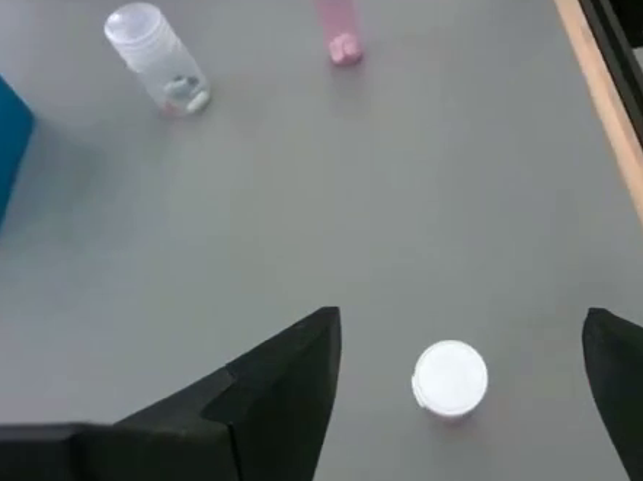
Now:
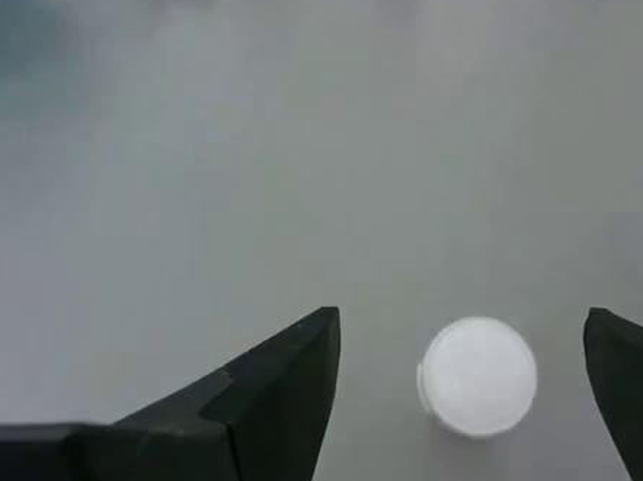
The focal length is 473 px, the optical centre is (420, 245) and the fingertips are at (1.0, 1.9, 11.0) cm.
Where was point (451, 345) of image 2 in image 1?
[431, 360]
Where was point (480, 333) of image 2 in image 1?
[449, 351]
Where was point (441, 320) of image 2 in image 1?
[419, 345]
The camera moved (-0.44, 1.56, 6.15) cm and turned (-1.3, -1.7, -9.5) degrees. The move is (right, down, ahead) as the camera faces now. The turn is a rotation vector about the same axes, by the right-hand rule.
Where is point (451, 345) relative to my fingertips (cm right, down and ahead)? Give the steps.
Same point in image 1: (431, 360)
Lens distortion: small
Corrected for the turn = (431, 360) rotated by (1.3, 1.7, 9.5) degrees = (427, 350)
Shift in x = 427 - 451 = -24 px
Pixels from centre = 427 - 420 = 7 px
Depth = (focal length × move right - pixels from centre × move ahead) / shift = (473 × (-0.44) - 7 × 6.15) / (-24) = (-208.12 - 43.05) / (-24) = -251.17 / (-24) = 10.5 cm
Right of the camera = (x - centre x) × depth / focal length = (451 - 420) × 10.5 / 473 = 0.7 cm
Down from the camera = (y - centre y) × depth / focal length = (345 - 245) × 10.5 / 473 = 2.2 cm
Offset = (right, down, depth) - fingertips = (0.7, 2.2, 10.5) - (1.0, 1.9, 11.0) = (-0.3, 0.3, -0.5) cm
Would the fingertips close on that exact spot? yes
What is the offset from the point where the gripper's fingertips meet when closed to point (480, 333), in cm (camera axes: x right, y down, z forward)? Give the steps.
Same point in image 1: (449, 351)
Lens distortion: small
Corrected for the turn = (449, 351) rotated by (1.3, 1.7, 9.5) degrees = (446, 344)
Shift in x = 446 - 480 = -34 px
Pixels from centre = 446 - 420 = 26 px
Depth = (focal length × move right - pixels from centre × move ahead) / shift = (473 × (-0.44) - 26 × 6.15) / (-34) = (-208.12 - 159.9) / (-34) = -368.02 / (-34) = 10.8 cm
Right of the camera = (x - centre x) × depth / focal length = (480 - 420) × 10.8 / 473 = 1.4 cm
Down from the camera = (y - centre y) × depth / focal length = (333 - 245) × 10.8 / 473 = 2.0 cm
Offset = (right, down, depth) - fingertips = (1.4, 2.0, 10.8) - (1.0, 1.9, 11.0) = (0.4, 0.1, -0.2) cm
Would the fingertips close on that exact spot? yes
